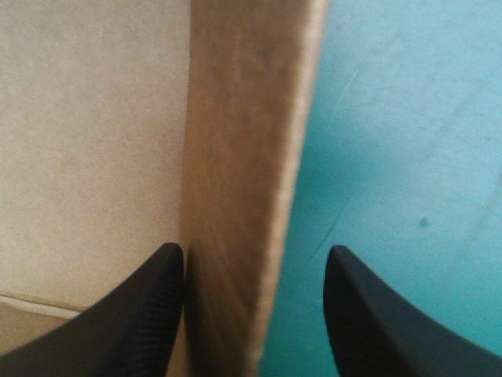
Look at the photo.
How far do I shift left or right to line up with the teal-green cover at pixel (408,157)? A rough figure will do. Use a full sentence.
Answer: Measured sideways from the fingers, the position of the teal-green cover at pixel (408,157) is 6 centimeters right.
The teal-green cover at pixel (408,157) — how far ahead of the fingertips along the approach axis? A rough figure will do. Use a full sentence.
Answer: The gripper's remaining advance to be level with the teal-green cover at pixel (408,157) is 4 centimeters.
